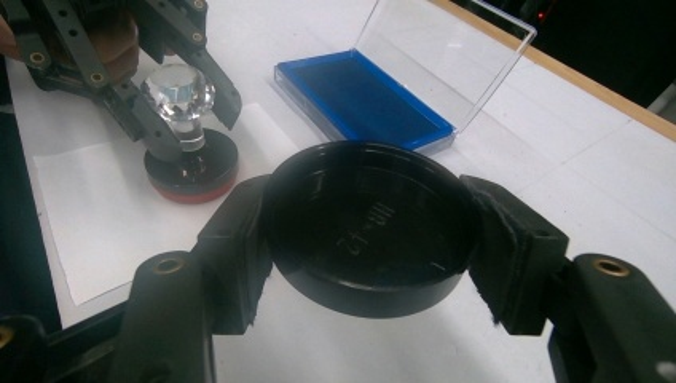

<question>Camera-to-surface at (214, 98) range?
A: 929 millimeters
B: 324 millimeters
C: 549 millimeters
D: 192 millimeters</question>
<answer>D</answer>
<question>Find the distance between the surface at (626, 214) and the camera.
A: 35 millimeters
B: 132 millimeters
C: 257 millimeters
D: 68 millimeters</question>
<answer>C</answer>
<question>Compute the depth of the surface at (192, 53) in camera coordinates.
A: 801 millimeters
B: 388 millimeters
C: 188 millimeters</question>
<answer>C</answer>
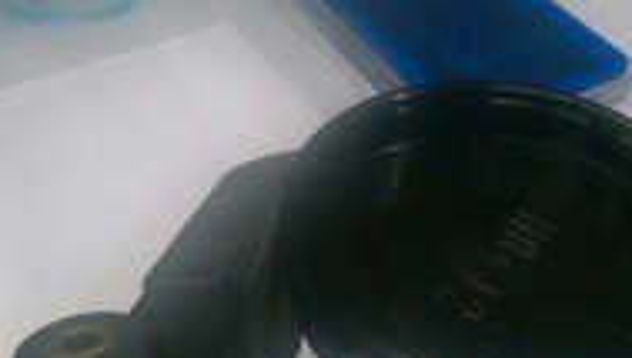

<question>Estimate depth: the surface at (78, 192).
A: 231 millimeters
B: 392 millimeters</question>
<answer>A</answer>
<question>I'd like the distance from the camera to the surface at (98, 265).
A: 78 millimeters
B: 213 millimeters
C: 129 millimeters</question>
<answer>B</answer>
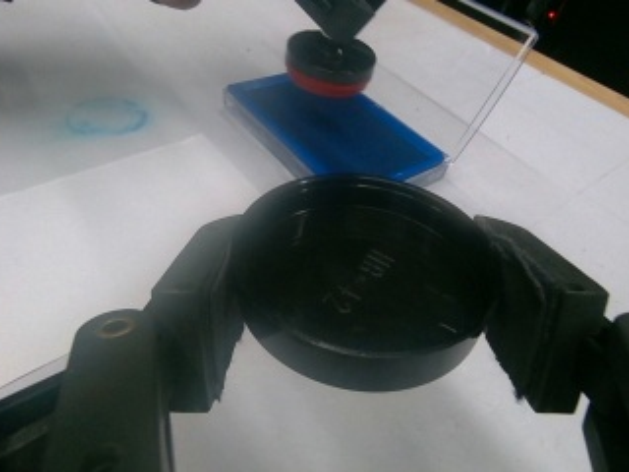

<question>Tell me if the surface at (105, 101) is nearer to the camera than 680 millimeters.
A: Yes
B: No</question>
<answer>A</answer>
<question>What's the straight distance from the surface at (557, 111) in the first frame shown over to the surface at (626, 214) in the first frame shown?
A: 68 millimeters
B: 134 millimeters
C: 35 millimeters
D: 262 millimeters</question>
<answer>B</answer>
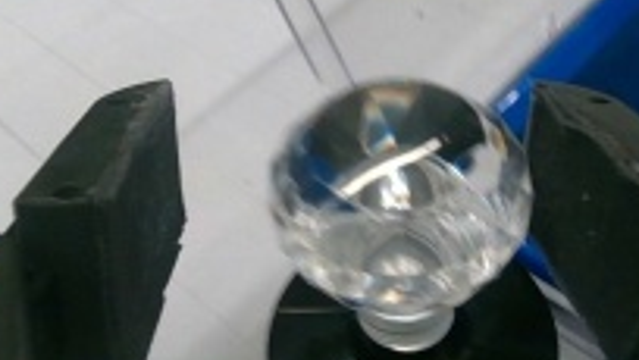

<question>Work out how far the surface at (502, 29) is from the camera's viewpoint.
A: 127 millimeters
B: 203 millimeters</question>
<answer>B</answer>
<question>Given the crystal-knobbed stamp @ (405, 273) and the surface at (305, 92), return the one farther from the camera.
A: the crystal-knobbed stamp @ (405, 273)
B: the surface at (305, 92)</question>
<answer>B</answer>
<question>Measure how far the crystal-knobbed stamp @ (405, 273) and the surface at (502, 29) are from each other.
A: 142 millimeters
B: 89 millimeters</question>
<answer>A</answer>
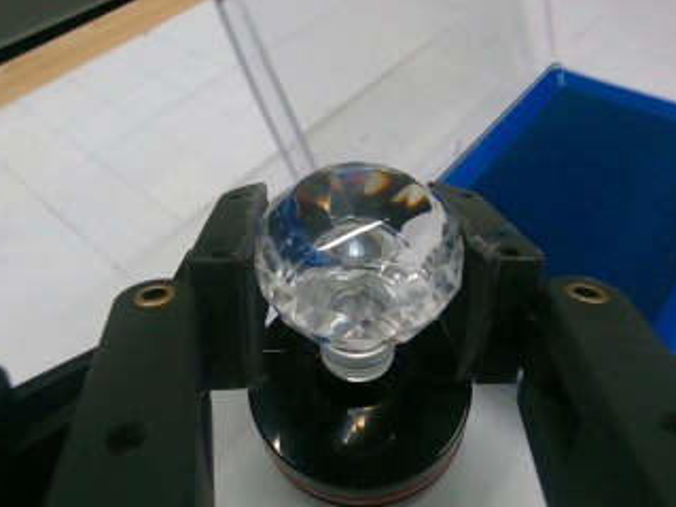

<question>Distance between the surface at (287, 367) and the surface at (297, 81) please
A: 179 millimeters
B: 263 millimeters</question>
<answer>A</answer>
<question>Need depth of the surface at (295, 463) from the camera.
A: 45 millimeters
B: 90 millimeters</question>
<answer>B</answer>
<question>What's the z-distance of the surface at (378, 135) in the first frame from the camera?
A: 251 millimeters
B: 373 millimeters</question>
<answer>A</answer>
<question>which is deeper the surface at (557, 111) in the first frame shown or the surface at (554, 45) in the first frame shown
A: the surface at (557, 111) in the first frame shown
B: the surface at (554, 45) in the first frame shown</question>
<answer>B</answer>
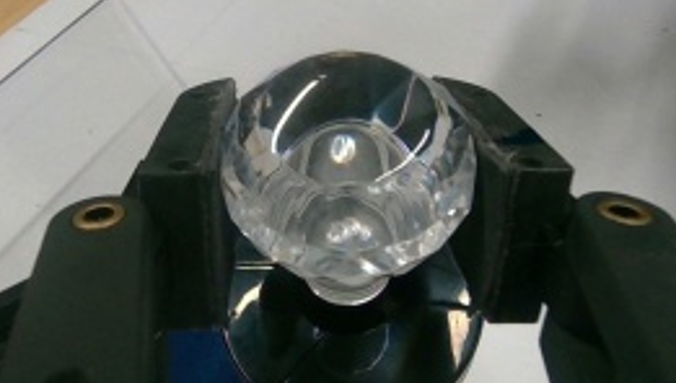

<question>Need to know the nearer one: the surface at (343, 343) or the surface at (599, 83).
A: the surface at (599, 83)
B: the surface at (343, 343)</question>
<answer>B</answer>
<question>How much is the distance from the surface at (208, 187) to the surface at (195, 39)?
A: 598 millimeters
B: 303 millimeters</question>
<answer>B</answer>
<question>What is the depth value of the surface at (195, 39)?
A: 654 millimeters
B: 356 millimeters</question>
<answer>B</answer>
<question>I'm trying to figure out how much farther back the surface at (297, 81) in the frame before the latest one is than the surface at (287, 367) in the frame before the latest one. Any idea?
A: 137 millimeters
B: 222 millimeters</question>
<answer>A</answer>
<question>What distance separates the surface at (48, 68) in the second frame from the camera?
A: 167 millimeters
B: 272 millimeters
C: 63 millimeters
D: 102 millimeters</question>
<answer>B</answer>
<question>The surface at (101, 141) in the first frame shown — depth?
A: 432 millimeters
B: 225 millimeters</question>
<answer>B</answer>
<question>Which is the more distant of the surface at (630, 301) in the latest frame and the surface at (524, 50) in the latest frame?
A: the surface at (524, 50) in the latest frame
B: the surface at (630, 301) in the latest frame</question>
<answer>A</answer>
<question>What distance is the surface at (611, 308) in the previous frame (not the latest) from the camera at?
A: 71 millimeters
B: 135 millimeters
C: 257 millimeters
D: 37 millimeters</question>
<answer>A</answer>
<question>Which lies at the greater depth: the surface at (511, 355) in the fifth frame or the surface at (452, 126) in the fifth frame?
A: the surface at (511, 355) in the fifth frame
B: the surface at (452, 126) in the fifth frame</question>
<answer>B</answer>
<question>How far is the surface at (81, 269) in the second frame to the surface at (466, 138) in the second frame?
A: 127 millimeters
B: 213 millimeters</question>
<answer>A</answer>
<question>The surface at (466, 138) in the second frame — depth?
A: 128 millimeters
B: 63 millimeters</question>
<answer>A</answer>
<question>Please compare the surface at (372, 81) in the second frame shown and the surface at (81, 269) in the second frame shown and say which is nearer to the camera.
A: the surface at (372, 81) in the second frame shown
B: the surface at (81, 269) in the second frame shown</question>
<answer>B</answer>
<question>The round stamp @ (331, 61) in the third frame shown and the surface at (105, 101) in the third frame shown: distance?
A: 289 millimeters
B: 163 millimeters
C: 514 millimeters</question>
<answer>B</answer>
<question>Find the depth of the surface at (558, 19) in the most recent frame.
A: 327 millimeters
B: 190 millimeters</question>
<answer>A</answer>
